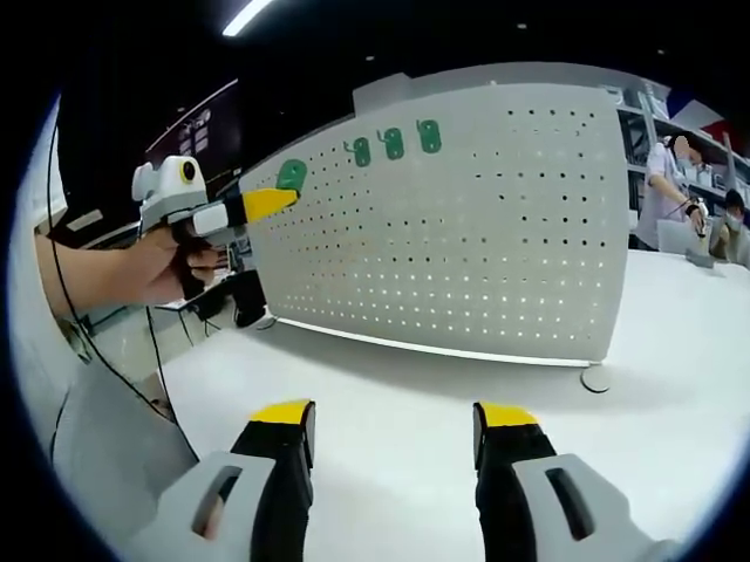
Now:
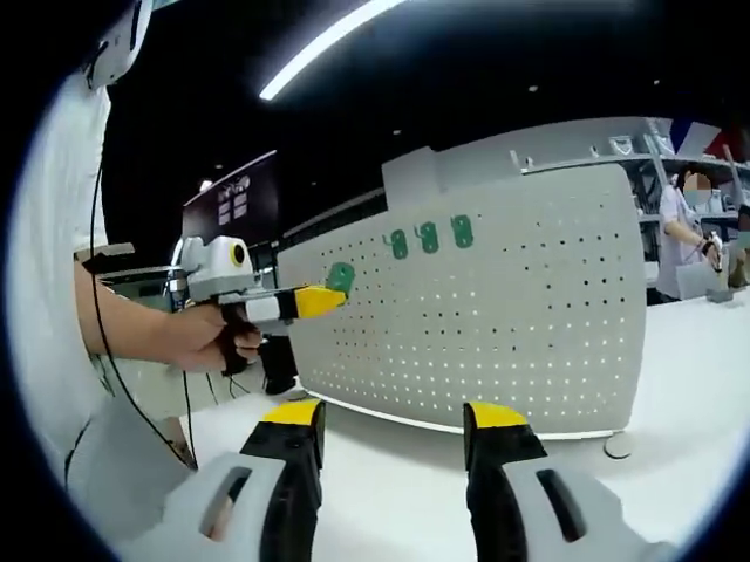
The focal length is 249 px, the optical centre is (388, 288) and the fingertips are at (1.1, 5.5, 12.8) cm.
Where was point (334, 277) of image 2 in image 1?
[283, 175]
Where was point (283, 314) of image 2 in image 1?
[231, 221]
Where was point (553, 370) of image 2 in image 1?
[528, 287]
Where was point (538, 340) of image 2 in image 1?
[511, 252]
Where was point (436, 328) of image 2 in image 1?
[402, 238]
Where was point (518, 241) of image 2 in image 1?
[490, 147]
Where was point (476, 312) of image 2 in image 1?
[444, 220]
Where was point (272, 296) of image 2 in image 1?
[220, 204]
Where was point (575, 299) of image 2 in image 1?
[553, 213]
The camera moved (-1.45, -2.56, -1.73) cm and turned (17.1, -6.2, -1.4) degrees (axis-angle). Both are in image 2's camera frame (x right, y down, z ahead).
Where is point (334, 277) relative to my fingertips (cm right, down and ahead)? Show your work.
Same point in image 1: (283, 175)
Lens distortion: too large to triangulate
Depth ≈ 24.0 cm
Right of the camera ≈ -5.4 cm
Down from the camera ≈ -1.1 cm
From the fingertips = (right, down, depth) − fingertips = (-5.4, -1.1, 24.0) − (1.1, 5.5, 12.8) = (-6.5, -6.6, 11.2) cm
Between the fingers? no
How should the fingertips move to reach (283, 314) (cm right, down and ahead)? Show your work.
Same point in image 1: (231, 221)
Lens distortion: too large to triangulate
Depth ≈ 21.6 cm
Right of the camera ≈ -9.9 cm
Down from the camera ≈ 2.5 cm
From the fingertips = (right, down, depth) − fingertips = (-9.9, 2.5, 21.6) − (1.1, 5.5, 12.8) = (-11.0, -3.0, 8.8) cm
Between the fingers? no
